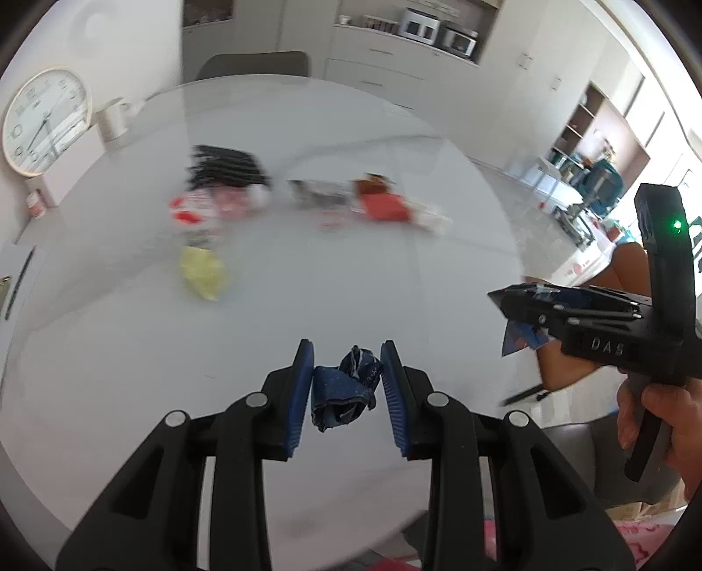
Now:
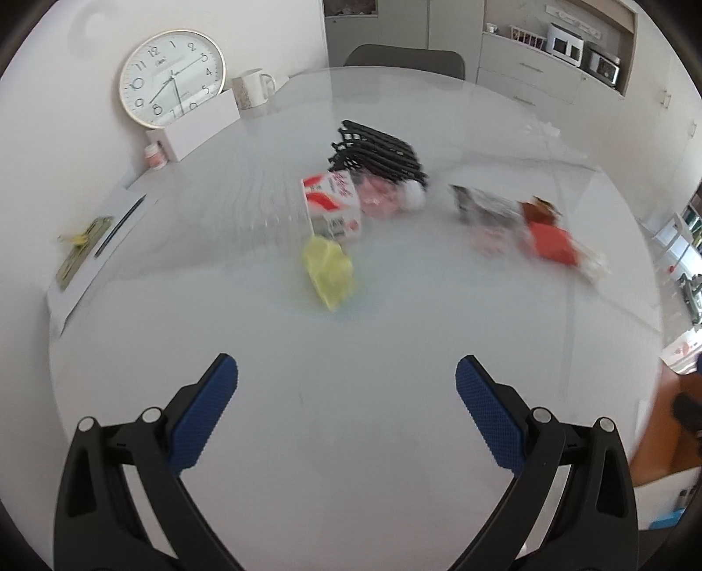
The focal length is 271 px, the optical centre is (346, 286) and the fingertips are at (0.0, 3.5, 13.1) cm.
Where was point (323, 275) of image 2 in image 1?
[200, 277]
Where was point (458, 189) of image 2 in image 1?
[294, 183]
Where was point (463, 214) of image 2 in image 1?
[302, 202]
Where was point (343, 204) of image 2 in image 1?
[204, 216]
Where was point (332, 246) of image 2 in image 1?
[202, 252]
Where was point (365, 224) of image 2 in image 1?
[225, 228]
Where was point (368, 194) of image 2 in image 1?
[222, 204]
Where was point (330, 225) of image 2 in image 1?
[197, 235]
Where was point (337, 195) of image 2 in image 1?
[198, 210]
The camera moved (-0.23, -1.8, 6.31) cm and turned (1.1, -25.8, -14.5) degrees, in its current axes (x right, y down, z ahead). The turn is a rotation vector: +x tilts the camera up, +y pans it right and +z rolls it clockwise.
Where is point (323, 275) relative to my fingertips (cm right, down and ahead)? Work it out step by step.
In image 1: (200, 277)
Lens distortion: too large to triangulate
Depth ≈ 23.1 cm
Right of the camera = (x - centre x) * depth / focal length = (323 - 346) * 23.1 / 271 = -2.0 cm
Down from the camera = (y - centre y) * depth / focal length = (275 - 286) * 23.1 / 271 = -0.9 cm
From the fingertips = (right, down, depth) - fingertips = (-2.0, -0.9, 23.1) - (0.0, 3.5, 13.1) = (-2.0, -4.4, 10.0) cm
Between the fingers? no
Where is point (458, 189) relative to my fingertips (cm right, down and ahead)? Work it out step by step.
In image 1: (294, 183)
Lens distortion: too large to triangulate
Depth ≈ 27.0 cm
Right of the camera ≈ 12.6 cm
Down from the camera ≈ -10.7 cm
From the fingertips = (right, down, depth) - fingertips = (12.6, -10.7, 27.0) - (0.0, 3.5, 13.1) = (12.6, -14.2, 13.9) cm
Between the fingers? no
